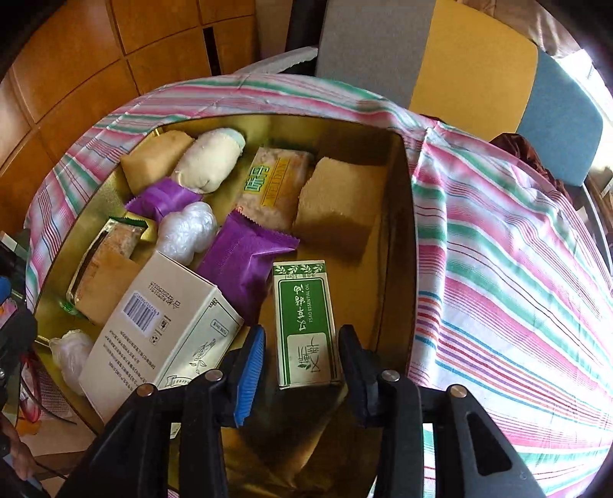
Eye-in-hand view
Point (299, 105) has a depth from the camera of 291 millimeters.
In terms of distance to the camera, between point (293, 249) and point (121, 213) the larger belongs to point (121, 213).
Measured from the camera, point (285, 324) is 115 millimeters away.
